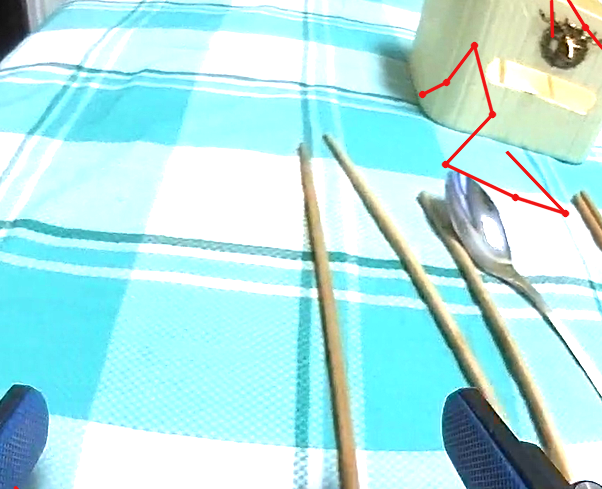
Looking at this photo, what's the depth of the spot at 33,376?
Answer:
0.162 m
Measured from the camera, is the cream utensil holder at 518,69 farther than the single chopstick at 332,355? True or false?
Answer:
True
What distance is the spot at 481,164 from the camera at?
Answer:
0.316 m
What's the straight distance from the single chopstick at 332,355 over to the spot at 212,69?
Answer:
0.253 m
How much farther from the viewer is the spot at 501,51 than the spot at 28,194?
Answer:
0.060 m
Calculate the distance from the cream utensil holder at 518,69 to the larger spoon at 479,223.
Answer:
0.145 m
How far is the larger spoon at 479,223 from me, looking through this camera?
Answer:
0.243 m
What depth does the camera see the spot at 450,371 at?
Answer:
0.198 m
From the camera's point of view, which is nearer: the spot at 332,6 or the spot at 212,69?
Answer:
The spot at 212,69
